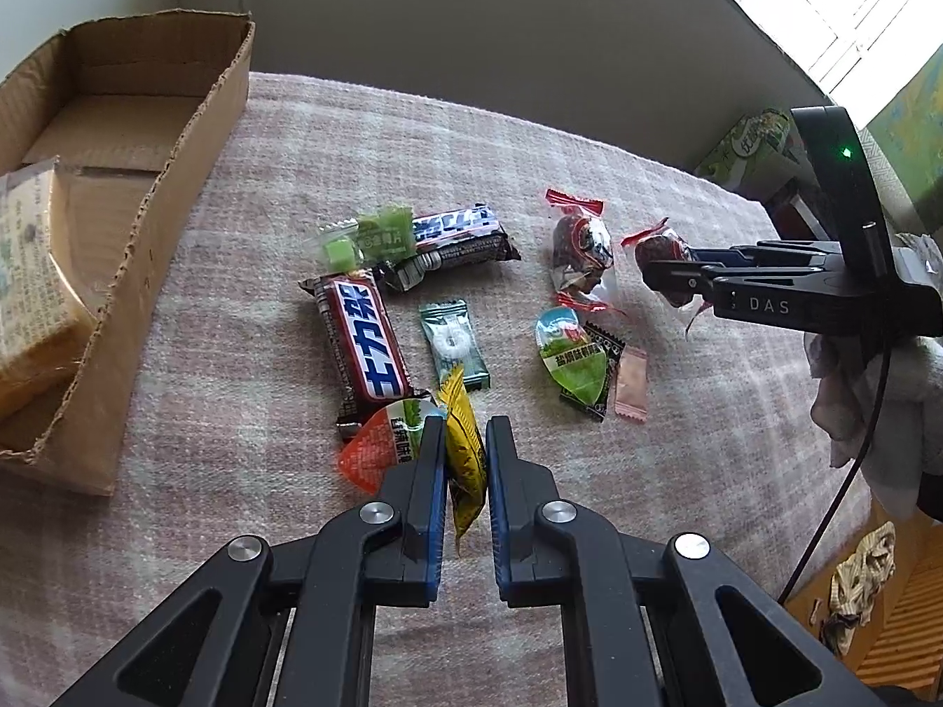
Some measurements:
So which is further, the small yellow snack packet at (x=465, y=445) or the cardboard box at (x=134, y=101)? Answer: The cardboard box lies farther out.
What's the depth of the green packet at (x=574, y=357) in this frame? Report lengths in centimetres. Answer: Around 20.8 centimetres.
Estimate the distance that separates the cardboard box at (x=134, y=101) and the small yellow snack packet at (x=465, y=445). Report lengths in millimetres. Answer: Roughly 308 millimetres in a straight line.
